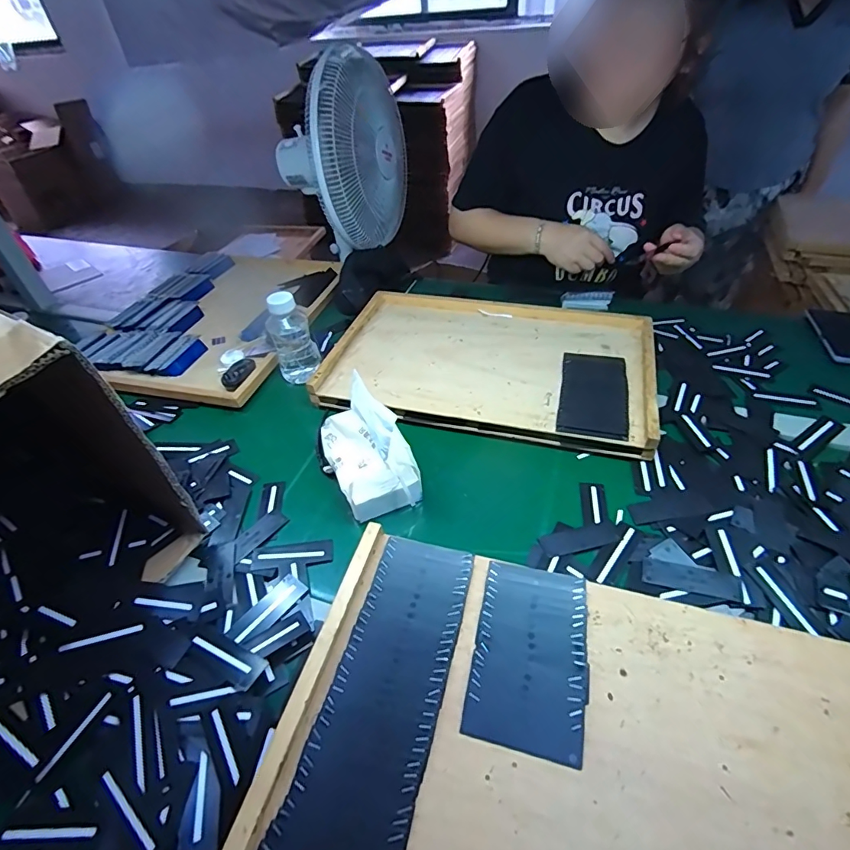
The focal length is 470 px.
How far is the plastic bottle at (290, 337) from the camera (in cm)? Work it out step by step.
Endpoints: (274, 292), (306, 382)
Physical size ≈ 15.8 cm
Apparent size = √((306 − 274)² + (382 − 292)²) = 96 px
Distance = focal length × physical size / apparent size = 470 × 15.8 / 96 = 77.4 cm
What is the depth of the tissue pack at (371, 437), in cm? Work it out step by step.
Endpoints: (353, 371), (412, 505)
Physical size ≈ 18.7 cm
Apparent size = √((412 − 353)² + (505 − 371)²) = 146 px
Distance = focal length × physical size / apparent size = 470 × 18.7 / 146 = 60.2 cm
